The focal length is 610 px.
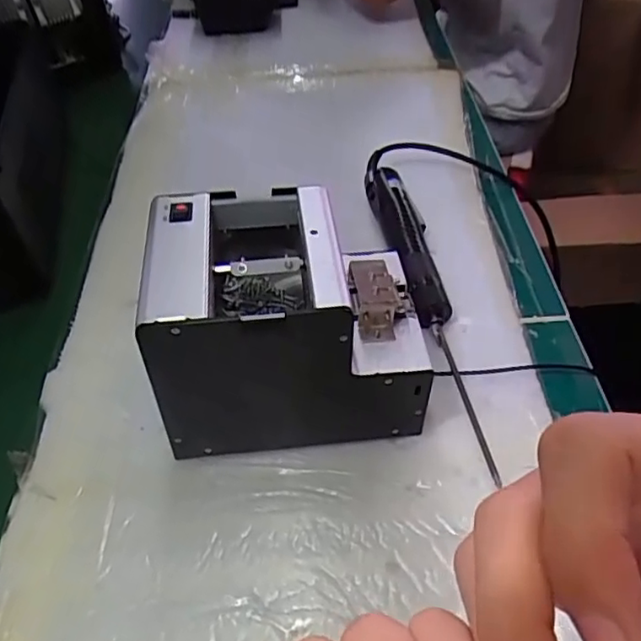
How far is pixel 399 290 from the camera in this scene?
1.508ft

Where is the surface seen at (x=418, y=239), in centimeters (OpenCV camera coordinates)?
(8.9, -7.3, 55.7)

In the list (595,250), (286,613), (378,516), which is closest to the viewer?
(286,613)

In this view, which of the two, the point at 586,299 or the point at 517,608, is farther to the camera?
the point at 586,299

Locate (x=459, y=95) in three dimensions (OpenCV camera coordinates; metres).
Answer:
(0.189, -0.306, 0.837)

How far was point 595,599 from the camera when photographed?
109 millimetres

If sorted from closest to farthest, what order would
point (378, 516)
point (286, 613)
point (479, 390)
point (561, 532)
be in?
point (561, 532), point (286, 613), point (378, 516), point (479, 390)

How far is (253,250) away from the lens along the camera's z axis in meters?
0.456

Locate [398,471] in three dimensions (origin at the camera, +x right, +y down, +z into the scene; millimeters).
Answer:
(55, 107, 436)

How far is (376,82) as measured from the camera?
81.3 cm

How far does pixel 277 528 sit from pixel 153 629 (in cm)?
9.4

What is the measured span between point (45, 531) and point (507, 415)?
1.100 ft

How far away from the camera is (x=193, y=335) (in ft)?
1.151

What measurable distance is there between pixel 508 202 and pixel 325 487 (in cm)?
37.6

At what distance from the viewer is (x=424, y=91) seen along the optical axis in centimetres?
83.5

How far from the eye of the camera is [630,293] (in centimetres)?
117.6

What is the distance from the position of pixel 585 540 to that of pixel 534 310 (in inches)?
17.98

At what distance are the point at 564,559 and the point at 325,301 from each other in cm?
24.8

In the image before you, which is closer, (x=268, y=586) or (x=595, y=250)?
(x=268, y=586)

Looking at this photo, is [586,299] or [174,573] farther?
[586,299]

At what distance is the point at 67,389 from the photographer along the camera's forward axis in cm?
49.4

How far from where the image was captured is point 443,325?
20.59 inches

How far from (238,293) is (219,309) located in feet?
0.094
